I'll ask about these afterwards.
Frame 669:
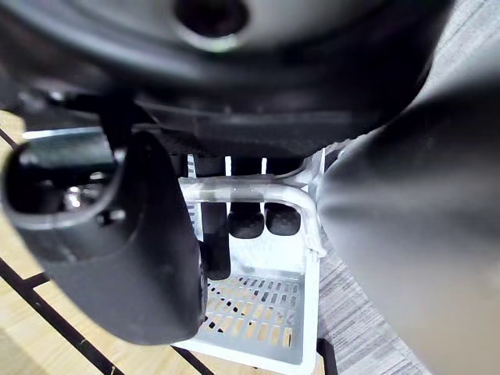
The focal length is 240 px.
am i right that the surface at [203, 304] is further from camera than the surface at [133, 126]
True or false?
True.
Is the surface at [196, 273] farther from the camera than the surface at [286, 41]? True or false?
True.
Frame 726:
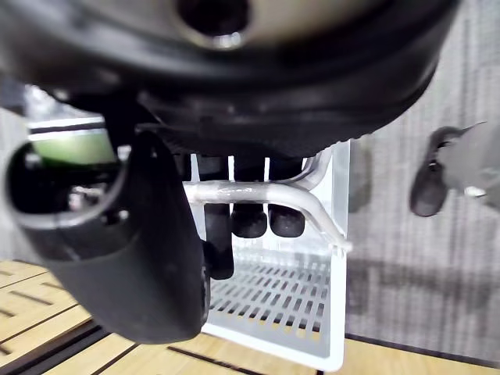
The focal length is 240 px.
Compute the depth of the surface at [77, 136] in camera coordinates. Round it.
About 4 cm.
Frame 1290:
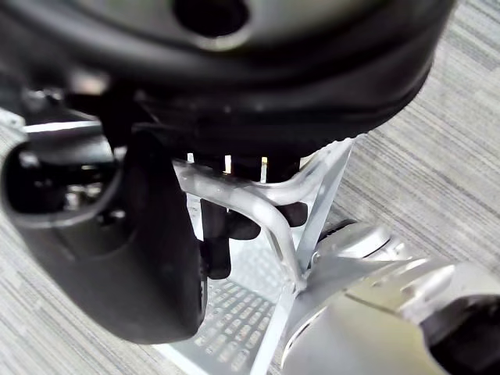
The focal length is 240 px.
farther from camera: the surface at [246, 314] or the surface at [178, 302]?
The surface at [246, 314].
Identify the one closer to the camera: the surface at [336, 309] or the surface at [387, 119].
The surface at [387, 119].
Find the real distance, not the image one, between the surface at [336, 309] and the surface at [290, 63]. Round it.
About 9 cm.
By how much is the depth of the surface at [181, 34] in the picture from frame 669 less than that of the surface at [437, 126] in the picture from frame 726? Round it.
45 cm.
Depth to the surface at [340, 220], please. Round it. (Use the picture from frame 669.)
About 9 cm.
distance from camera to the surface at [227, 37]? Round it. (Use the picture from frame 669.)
About 4 cm.
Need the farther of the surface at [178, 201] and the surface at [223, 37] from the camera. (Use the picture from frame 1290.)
The surface at [178, 201].
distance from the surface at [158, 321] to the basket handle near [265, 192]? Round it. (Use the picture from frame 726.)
About 6 cm.
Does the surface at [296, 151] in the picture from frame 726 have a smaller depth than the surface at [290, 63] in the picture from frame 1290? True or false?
False.
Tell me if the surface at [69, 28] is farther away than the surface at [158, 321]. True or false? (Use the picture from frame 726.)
False.
